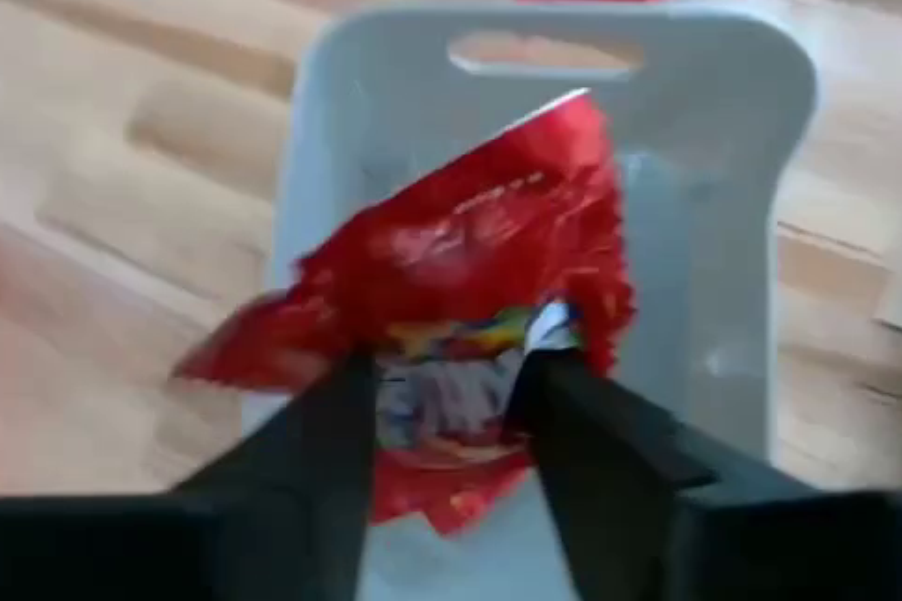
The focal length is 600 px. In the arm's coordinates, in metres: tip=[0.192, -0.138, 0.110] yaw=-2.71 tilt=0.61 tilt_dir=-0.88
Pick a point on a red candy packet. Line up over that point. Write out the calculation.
Red candy packet: pixel (437, 304)
Where the gripper would land: (460, 368)
Error right in the image: about -0.002 m
Error up in the image: about 0.008 m
Image right, in the arm's axes = (cos(yaw), sin(yaw)) = (cos(-2.71), sin(-2.71)) = (-0.908, -0.418)
Image up, in the arm's axes = (-sin(yaw), cos(yaw)) = (0.418, -0.908)
Move = error right * image right + error up * image up = -0.002 * (-0.908, -0.418) + 0.008 * (0.418, -0.908) = (0.005, -0.006) m
Target = tip + move = (0.192, -0.138) + (0.005, -0.006) = (0.197, -0.144) m
Length of the move = sqrt(0.005^2 + (-0.006)^2) = 0.008 m
Lined up before the move (within 0.02 m)? 0.008 < 0.02, so yes
